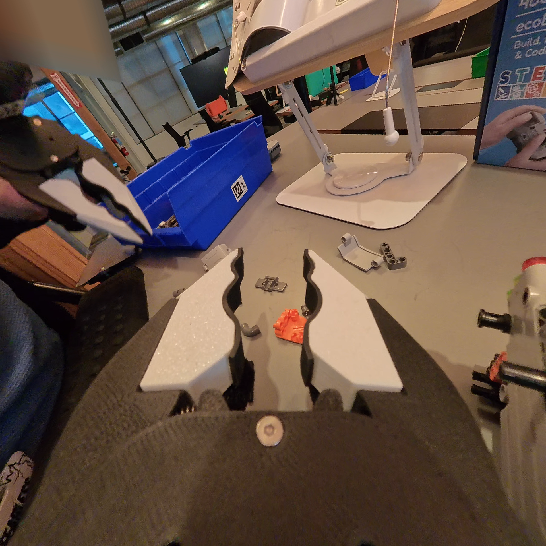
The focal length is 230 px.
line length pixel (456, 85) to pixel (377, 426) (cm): 203.2
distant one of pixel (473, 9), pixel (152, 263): pixel (152, 263)
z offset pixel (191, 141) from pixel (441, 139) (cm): 20.0
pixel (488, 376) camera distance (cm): 12.4
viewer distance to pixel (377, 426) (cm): 5.0
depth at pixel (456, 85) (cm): 135.3
